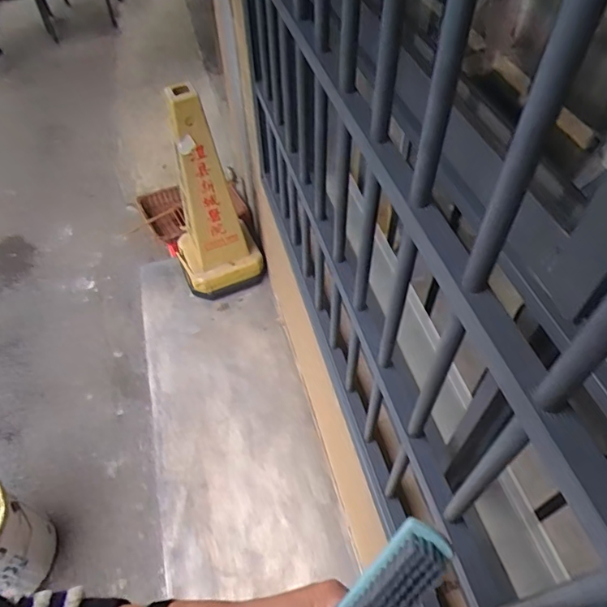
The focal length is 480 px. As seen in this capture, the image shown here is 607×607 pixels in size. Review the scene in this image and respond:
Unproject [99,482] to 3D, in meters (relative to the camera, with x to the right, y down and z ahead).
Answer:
(-0.684, 0.600, 1.613)

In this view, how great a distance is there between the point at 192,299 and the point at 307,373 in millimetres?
564

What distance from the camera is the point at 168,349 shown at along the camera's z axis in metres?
1.803

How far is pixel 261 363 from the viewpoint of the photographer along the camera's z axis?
1735 millimetres

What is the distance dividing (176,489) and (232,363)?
452 mm

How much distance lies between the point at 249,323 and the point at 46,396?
816mm

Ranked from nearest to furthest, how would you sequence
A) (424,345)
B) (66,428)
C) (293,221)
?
(424,345), (293,221), (66,428)

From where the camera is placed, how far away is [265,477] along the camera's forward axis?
142.8cm

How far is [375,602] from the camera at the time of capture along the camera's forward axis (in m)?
0.326

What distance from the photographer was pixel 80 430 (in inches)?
68.47

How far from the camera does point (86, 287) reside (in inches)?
86.90

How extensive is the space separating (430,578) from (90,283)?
2184 mm

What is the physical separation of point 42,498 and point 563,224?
5.869ft

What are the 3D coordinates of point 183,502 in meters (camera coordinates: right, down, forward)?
(-0.355, 0.591, 1.428)

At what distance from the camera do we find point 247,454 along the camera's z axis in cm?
147.4

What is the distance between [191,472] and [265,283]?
0.734 m

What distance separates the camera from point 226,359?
1.757 meters

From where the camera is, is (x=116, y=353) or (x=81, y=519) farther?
(x=116, y=353)

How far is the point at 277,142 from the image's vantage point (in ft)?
3.457

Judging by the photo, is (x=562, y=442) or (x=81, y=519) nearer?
(x=562, y=442)

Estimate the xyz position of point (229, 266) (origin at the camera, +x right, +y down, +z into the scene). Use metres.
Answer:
(-0.276, -0.137, 1.789)

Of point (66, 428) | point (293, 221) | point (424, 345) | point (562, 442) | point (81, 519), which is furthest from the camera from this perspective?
point (66, 428)

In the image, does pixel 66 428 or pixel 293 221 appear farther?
pixel 66 428
